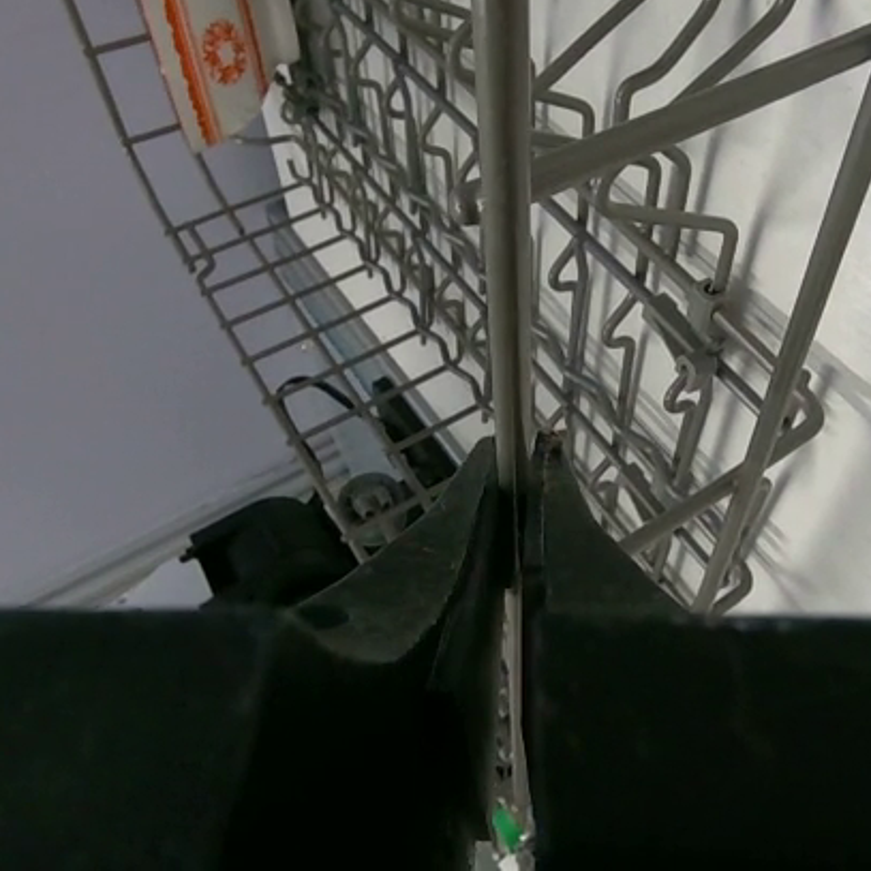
Question: Looking at the image, is the bowl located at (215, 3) situated on the gripper's left or right?
Answer: left

Question: How much further along its pointing direction must the tool tip go to reach the level of the bowl in cm? Number only.
Answer: 26.1

